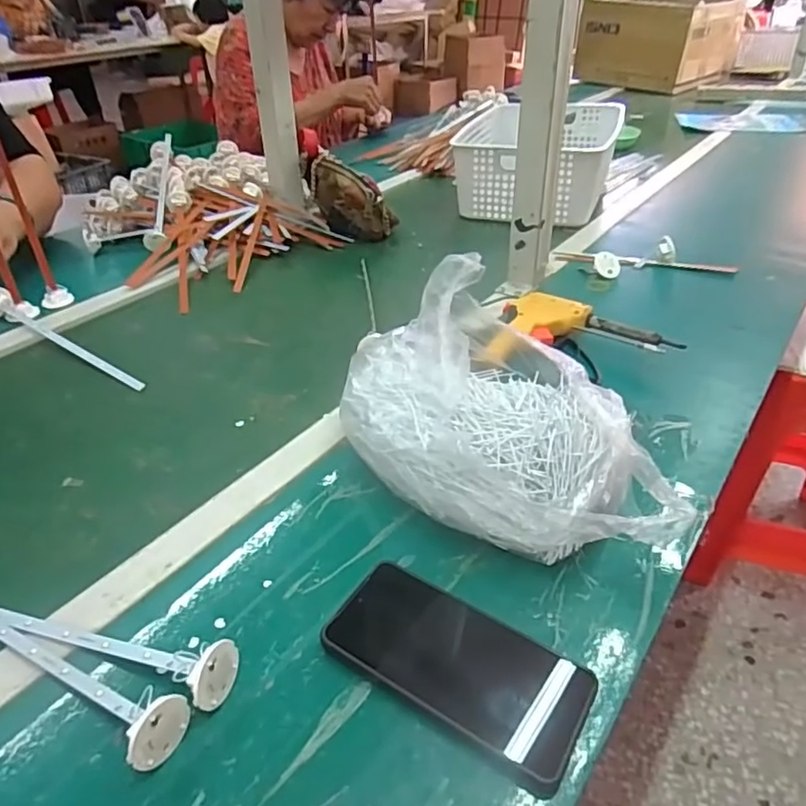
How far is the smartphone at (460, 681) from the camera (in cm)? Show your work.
Opposite edges: (354, 590), (575, 746)
Physical size parallel to the image plane ~ 17.0 cm
Apparent size = sqrt((575 - 354)**2 + (746 - 590)**2) = 271 px
Focal length ~ 610 px
Depth = focal length * physical size / apparent size = 610 * 17.0 / 271 = 38.3 cm
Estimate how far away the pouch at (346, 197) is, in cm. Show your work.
Opposite edges: (320, 153), (378, 242)
Physical size parallel to the image plane ~ 17.2 cm
Apparent size = sqrt((378 - 320)**2 + (242 - 153)**2) = 106 px
Depth = focal length * physical size / apparent size = 610 * 17.2 / 106 = 99.0 cm
